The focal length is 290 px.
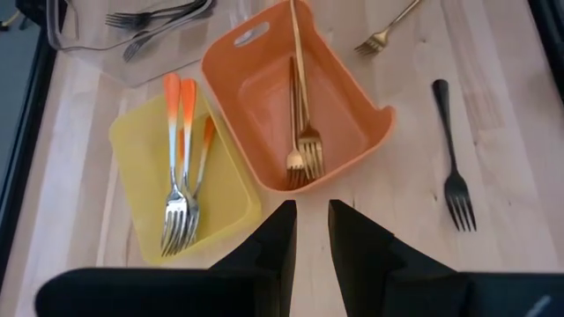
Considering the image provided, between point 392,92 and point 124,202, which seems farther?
point 124,202

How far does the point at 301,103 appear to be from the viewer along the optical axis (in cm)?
36.7

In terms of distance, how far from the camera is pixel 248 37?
1.124 ft

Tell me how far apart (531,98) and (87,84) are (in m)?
0.617

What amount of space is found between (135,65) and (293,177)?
32.2cm

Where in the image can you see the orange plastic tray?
(370,140)

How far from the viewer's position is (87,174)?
1.349 feet

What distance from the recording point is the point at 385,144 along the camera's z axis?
1.096 feet

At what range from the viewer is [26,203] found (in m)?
0.419

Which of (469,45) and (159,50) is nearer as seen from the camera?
(469,45)

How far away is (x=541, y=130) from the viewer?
0.997ft

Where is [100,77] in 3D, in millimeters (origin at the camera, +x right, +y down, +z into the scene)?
(-298, -137, 459)

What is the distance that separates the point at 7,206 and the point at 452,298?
1.839 feet

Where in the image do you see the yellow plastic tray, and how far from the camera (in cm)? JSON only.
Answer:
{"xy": [132, 167], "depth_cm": 34.6}

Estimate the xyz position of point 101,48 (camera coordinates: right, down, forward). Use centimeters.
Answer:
(-30.8, -19.0, 47.6)

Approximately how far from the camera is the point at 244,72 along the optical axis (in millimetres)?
380

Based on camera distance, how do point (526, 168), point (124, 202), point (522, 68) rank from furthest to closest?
point (124, 202) → point (522, 68) → point (526, 168)

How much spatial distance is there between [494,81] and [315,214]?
259 millimetres

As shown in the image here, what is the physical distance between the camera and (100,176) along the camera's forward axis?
1.332 feet
